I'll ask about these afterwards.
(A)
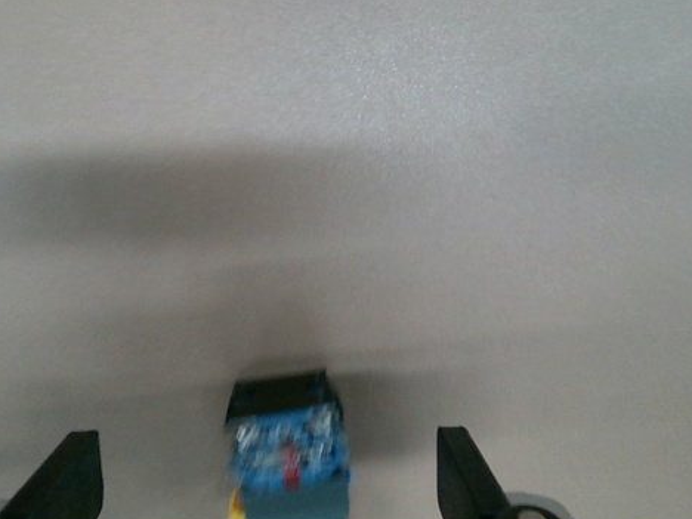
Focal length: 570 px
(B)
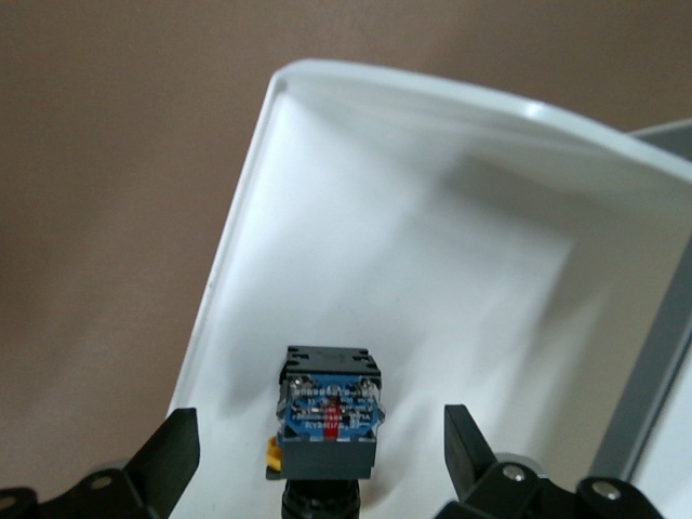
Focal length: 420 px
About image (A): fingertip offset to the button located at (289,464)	Right by 6 mm, down by 8 mm, back by 0 mm
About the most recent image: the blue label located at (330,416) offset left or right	Right by 4 mm
